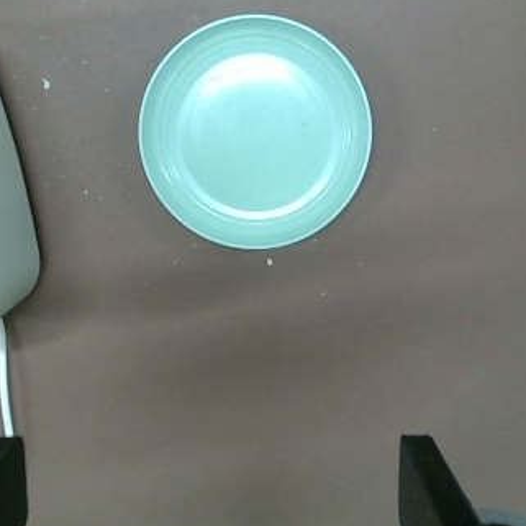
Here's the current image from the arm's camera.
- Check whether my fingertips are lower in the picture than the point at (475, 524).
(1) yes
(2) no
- (2) no
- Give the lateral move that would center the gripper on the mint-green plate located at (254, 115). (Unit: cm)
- Right: 1.0 centimeters.
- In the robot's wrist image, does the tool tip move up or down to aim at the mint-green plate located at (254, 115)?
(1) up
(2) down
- (1) up
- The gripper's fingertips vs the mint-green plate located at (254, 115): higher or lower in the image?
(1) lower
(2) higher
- (1) lower
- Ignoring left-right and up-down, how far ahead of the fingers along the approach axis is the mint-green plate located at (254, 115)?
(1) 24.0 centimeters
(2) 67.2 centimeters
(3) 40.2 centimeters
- (3) 40.2 centimeters
